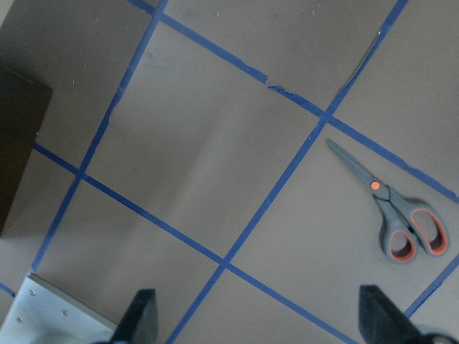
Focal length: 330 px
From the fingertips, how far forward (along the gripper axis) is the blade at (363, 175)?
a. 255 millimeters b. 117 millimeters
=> a. 255 millimeters
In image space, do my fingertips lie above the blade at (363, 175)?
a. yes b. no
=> b. no
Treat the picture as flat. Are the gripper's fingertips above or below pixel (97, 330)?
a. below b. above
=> b. above
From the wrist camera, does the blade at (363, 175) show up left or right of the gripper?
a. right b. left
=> a. right
